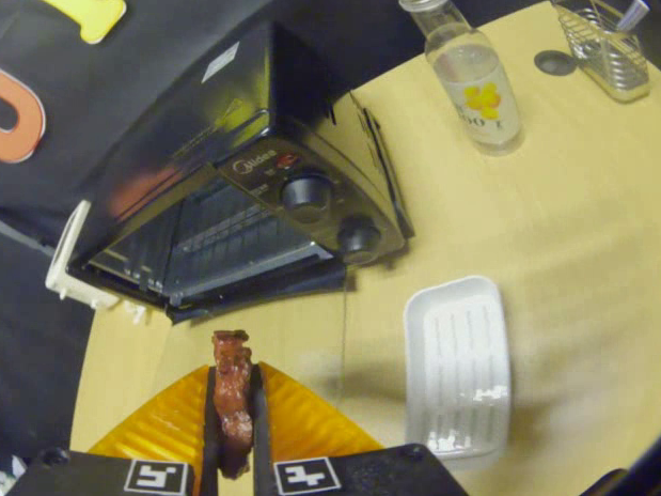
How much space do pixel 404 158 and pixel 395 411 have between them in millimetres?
284

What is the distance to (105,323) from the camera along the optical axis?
0.667 meters

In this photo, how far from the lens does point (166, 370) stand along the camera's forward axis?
16.02 inches

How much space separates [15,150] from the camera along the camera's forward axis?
0.521 m

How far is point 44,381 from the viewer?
66.8cm

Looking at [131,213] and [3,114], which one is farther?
[3,114]

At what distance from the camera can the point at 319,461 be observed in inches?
2.66

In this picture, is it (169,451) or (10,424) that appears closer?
(169,451)

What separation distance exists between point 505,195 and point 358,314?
0.604ft

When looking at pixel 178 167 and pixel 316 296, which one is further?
pixel 316 296

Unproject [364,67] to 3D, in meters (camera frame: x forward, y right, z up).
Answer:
(0.496, 0.080, 0.333)

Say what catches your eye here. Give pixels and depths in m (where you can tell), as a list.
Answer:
- wire basket [602, 43]
- empty white tray [457, 363]: 0.225 m
- wooden table [620, 248]
- oven [241, 211]
- clear bottle [471, 86]

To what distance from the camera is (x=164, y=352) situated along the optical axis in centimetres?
43.2

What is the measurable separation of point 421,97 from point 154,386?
59.4 centimetres

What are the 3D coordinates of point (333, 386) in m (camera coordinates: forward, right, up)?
(0.281, 0.010, -0.138)

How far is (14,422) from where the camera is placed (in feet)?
1.808

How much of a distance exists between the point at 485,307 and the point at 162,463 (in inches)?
8.90

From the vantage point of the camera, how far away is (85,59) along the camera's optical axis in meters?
0.394
